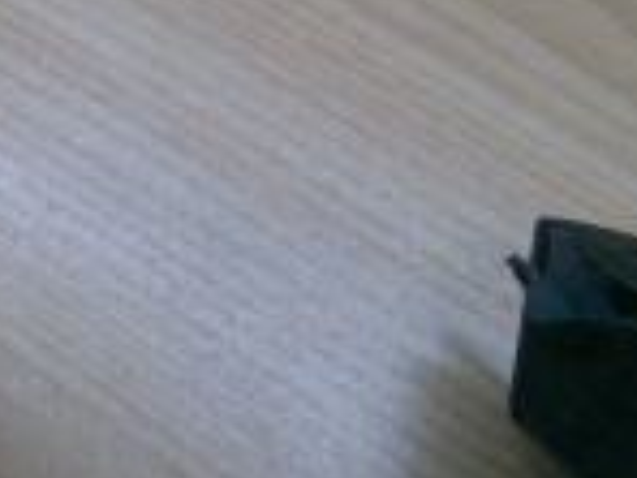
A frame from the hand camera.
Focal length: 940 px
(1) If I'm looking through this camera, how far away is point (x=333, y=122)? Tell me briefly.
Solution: Roughly 0.127 metres from the viewpoint.
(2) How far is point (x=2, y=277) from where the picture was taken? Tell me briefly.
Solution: Around 0.108 metres.
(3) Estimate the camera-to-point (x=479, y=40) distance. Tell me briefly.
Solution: Approximately 0.139 metres.
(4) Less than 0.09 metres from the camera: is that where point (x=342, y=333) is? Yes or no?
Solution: No
